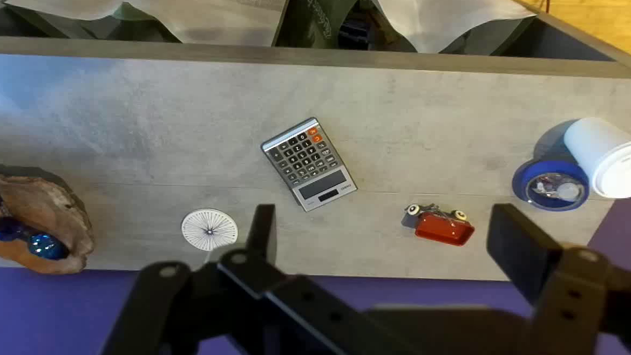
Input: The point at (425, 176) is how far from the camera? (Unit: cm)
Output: The point at (425, 176) sits about 68 centimetres away.
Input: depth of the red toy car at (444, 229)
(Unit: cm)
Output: It's about 70 centimetres away.
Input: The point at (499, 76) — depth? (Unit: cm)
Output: The depth is 58 centimetres.
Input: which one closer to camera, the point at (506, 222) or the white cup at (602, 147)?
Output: The point at (506, 222) is closer to the camera.
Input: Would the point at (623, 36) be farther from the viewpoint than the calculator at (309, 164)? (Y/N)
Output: Y
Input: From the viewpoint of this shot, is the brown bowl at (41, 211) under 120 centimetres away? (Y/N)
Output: Y
